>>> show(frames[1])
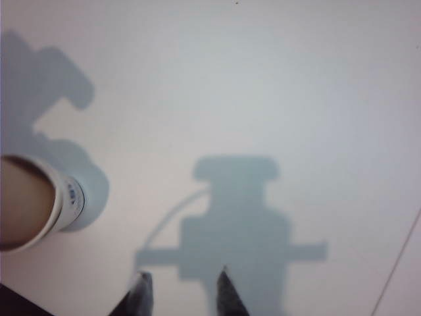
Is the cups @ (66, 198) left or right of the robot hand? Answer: Left
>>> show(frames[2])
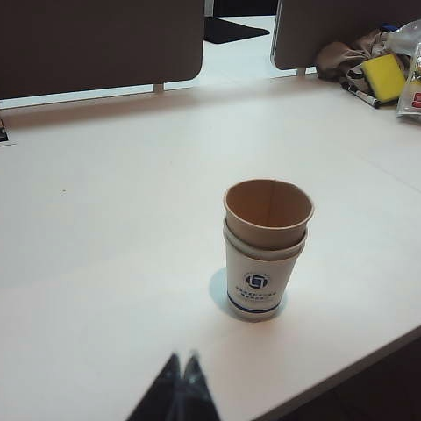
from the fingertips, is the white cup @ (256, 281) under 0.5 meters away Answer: Yes
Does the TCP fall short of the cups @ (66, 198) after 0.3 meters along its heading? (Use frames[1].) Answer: No
